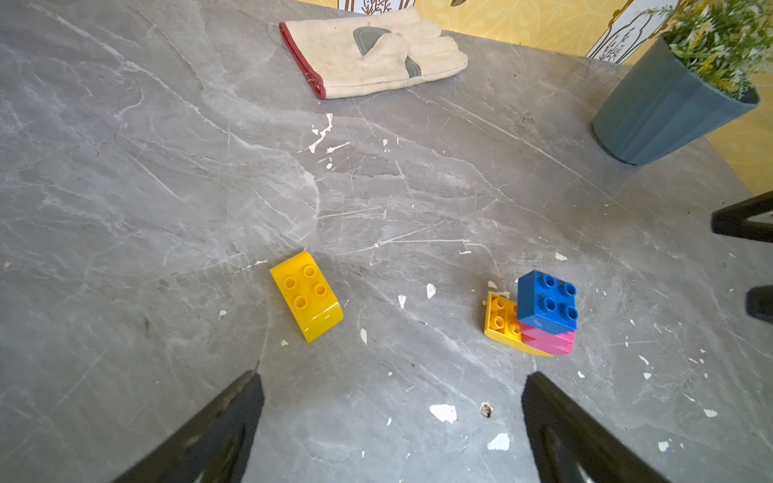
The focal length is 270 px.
Viewing the camera frame correctly, on which side of the gripper is the blue brick at pixel 546,294, left or right?
Answer:
right
If some code reports x(the beige glove at pixel 358,56) < x(the blue brick at pixel 546,294) for this photo, which way across the image, right or left, does its x-axis run?
Answer:
right
Turn the image upside down: which of the yellow oblong lego brick at pixel 310,297 or the beige glove at pixel 358,56 would now appear higher?
Answer:
the yellow oblong lego brick
In a depth visualization where nearer surfaces are drawn brighter, which would appear brighter, the beige glove at pixel 358,56 or the yellow oblong lego brick at pixel 310,297?
Answer:
the yellow oblong lego brick
Which is nearer to bumping into the top border of the picture: the beige glove at pixel 358,56 or the yellow oblong lego brick at pixel 310,297?
Answer:
the beige glove
